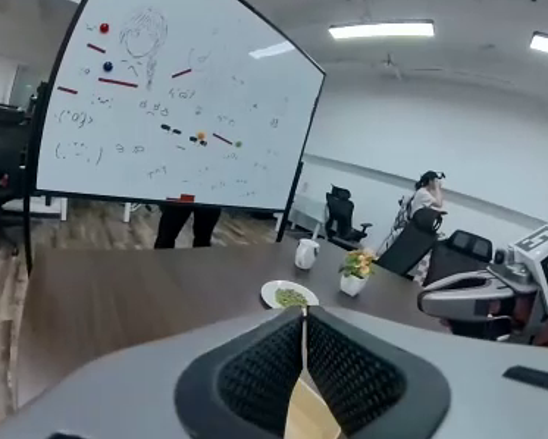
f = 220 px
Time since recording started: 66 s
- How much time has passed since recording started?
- 66 seconds
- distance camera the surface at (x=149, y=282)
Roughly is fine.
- Approximately 19 inches
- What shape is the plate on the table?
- The plate is round.
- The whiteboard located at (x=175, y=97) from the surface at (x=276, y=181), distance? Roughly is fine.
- Approximately 27 inches
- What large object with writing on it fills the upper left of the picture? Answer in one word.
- Whiteboard
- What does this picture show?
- A robot gripper faces a brown table with a plate, a white cup and a potted plant in an office, with a whiteboard and people in the background.
